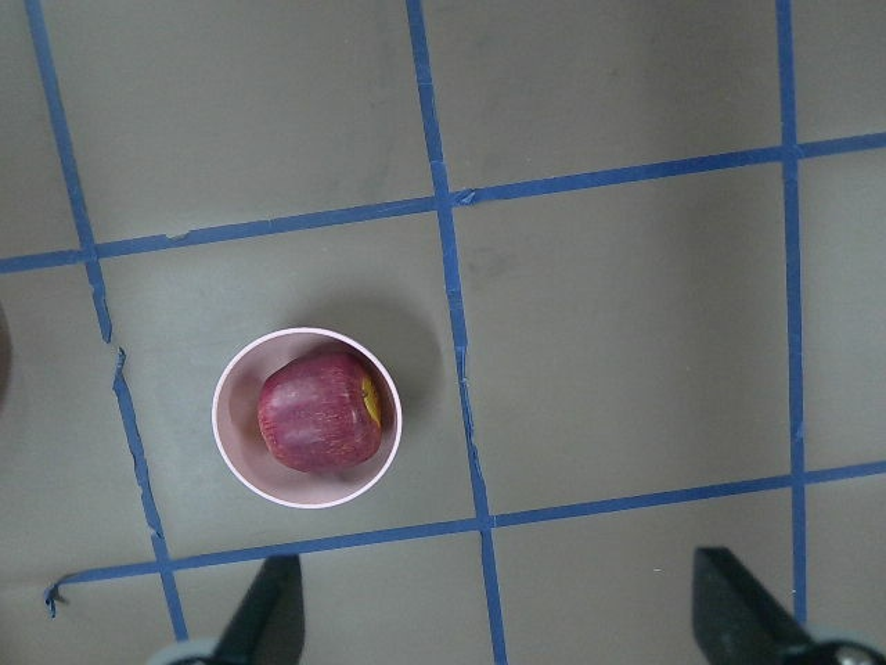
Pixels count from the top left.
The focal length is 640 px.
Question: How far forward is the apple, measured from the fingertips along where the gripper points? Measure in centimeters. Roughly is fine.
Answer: 23

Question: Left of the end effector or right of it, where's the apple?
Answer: left

